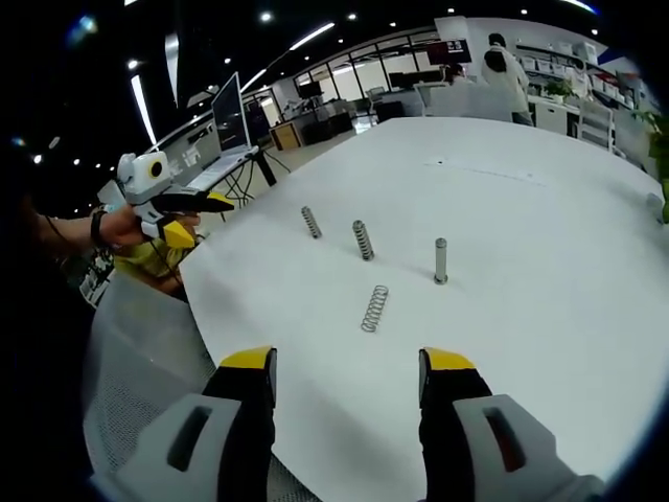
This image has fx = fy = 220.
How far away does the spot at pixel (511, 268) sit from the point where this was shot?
21.1 centimetres.
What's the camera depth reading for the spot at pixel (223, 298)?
33.5 centimetres.
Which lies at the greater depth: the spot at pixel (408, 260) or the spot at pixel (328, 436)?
The spot at pixel (408, 260).
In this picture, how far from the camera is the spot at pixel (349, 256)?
31.5 centimetres.
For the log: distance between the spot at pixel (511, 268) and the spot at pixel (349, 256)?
22.0 centimetres.
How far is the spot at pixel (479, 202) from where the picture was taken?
31.6 centimetres.
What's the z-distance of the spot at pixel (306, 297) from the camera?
28.2 centimetres.
